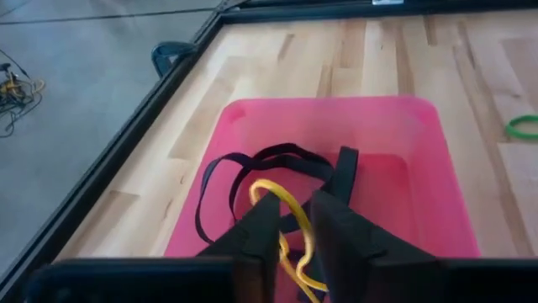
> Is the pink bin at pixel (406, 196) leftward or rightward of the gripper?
right
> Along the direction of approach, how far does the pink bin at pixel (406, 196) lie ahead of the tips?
0.122m
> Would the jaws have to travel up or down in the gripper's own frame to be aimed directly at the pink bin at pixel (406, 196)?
down
